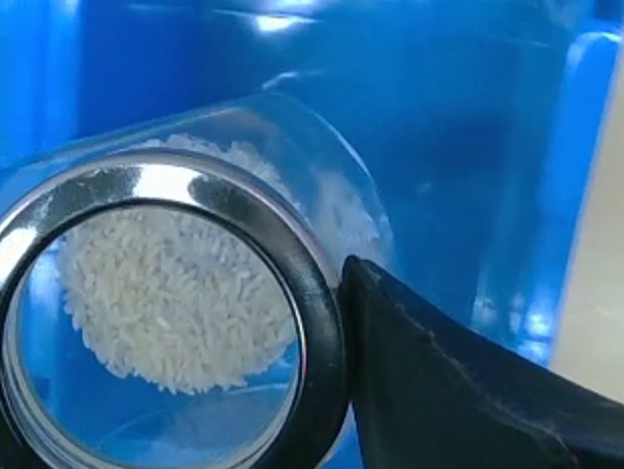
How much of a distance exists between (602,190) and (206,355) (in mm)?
215

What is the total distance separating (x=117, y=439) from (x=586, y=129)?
0.438ft

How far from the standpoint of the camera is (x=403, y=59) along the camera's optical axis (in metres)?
0.309

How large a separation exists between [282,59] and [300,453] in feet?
0.690

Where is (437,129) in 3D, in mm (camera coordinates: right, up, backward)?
(47, 40, -314)

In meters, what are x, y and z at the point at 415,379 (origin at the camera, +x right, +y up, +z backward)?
(0.012, -0.018, -0.102)

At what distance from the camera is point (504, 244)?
0.314 meters

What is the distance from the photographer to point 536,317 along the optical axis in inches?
8.42

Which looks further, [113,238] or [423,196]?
[423,196]

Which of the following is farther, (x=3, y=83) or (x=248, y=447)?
(x=3, y=83)

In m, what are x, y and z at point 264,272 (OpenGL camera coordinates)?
(-0.008, -0.006, -0.135)

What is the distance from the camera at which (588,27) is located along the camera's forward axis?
19.6 centimetres

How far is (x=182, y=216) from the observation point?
0.439 feet

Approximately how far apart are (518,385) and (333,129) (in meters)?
0.235

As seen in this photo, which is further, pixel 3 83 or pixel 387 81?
pixel 3 83

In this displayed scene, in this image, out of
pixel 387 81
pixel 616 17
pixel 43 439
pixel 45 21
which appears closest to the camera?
pixel 43 439

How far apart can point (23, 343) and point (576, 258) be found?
23.6cm

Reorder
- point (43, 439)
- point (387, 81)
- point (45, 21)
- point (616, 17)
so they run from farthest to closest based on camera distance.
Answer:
point (387, 81), point (45, 21), point (616, 17), point (43, 439)

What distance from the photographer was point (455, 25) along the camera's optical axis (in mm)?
303

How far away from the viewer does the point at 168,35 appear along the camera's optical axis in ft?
0.920

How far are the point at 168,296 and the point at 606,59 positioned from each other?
12.3 centimetres

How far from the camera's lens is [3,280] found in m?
0.129

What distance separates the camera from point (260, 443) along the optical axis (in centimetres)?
13.6
